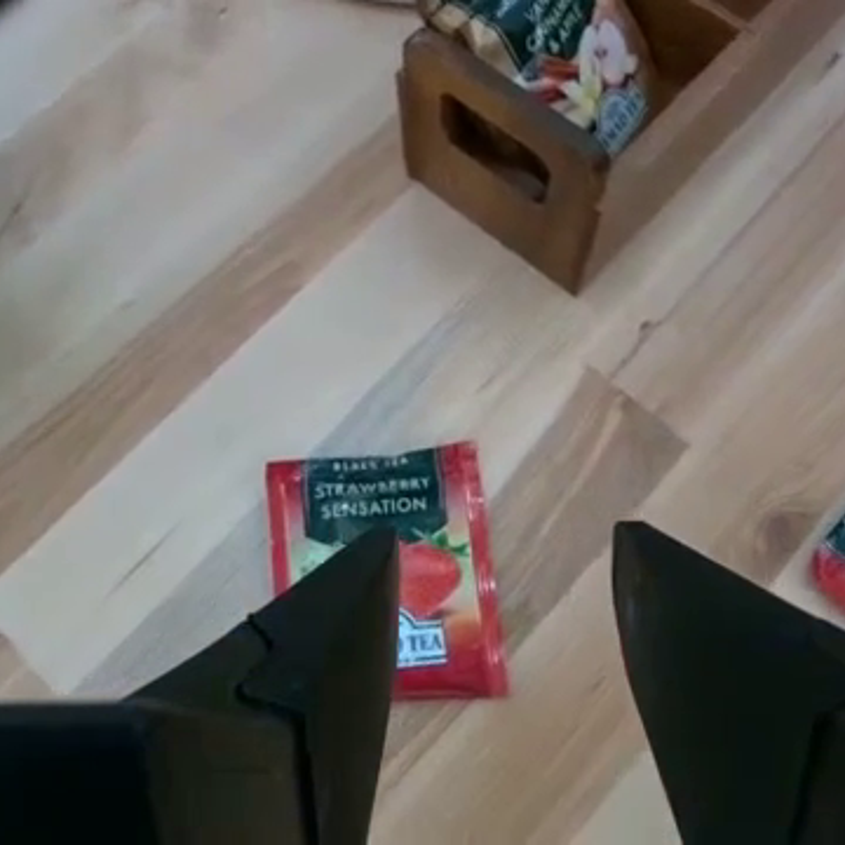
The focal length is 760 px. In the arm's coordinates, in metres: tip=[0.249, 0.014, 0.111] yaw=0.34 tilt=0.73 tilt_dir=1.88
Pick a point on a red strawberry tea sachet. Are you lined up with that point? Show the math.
Red strawberry tea sachet: pixel (433, 573)
Going straight down, the gripper lands at: (468, 646)
Gap right in the picture ≈ -0.010 m
Gap up in the picture ≈ 0.020 m
Picture right, in the arm's axes = (cos(yaw), sin(yaw)) = (cos(0.34), sin(0.34)) = (0.943, 0.333)
Picture up, in the arm's axes = (-sin(yaw), cos(yaw)) = (-0.333, 0.943)
Move = gap right × picture right + gap up × picture up = -0.010 × (0.943, 0.333) + 0.020 × (-0.333, 0.943) = (-0.016, 0.016) m
Target = tip + move = (0.249, 0.014) + (-0.016, 0.016) = (0.233, 0.030) m
Distance to move = √((-0.016)² + 0.016²) = 0.023 m
Lined up (within 0.02 m)? 0.023 ≥ 0.02, so no
